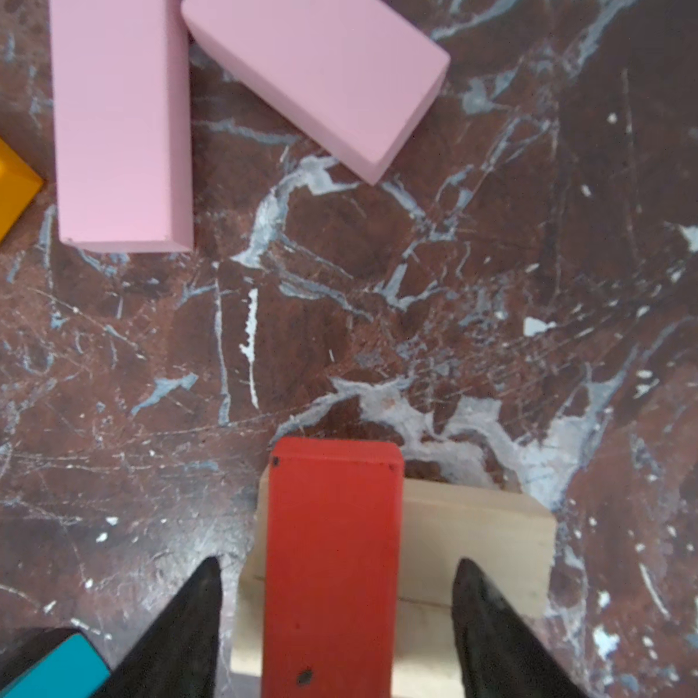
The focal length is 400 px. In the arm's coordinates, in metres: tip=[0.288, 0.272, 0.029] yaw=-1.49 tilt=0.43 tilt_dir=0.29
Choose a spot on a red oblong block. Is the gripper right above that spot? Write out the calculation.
Red oblong block: pixel (333, 508)
Spot straight below the gripper: (329, 576)
Offset right in the image ~ 0.001 m
Offset up in the image ~ 0.018 m
Image right, in the arm's axes = (cos(yaw), sin(yaw)) = (cos(-1.49), sin(-1.49)) = (0.081, -0.997)
Image up, in the arm's axes = (-sin(yaw), cos(yaw)) = (0.997, 0.081)
Move = offset right * image right + offset up * image up = 0.001 * (0.081, -0.997) + 0.018 * (0.997, 0.081) = (0.018, 0.000) m
Target = tip + move = (0.288, 0.272) + (0.018, 0.000) = (0.306, 0.272) m
Length of the move = sqrt(0.018**2 + 0.000**2) = 0.018 m
Lined up (within 0.02 m)? 0.018 < 0.02, so yes
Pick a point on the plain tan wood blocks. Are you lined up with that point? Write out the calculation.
Plain tan wood blocks: pixel (474, 538)
Spot straight below the gripper: (329, 576)
Offset right in the image ~ 0.036 m
Offset up in the image ~ 0.006 m
Image right, in the arm's axes = (cos(yaw), sin(yaw)) = (cos(-1.49), sin(-1.49)) = (0.081, -0.997)
Image up, in the arm's axes = (-sin(yaw), cos(yaw)) = (0.997, 0.081)
Move = offset right * image right + offset up * image up = 0.036 * (0.081, -0.997) + 0.006 * (0.997, 0.081) = (0.009, -0.035) m
Target = tip + move = (0.288, 0.272) + (0.009, -0.035) = (0.297, 0.237) m
Length of the move = sqrt(0.009**2 + (-0.035)**2) = 0.036 m
Lined up (within 0.02 m)? 0.036 >= 0.02, so no
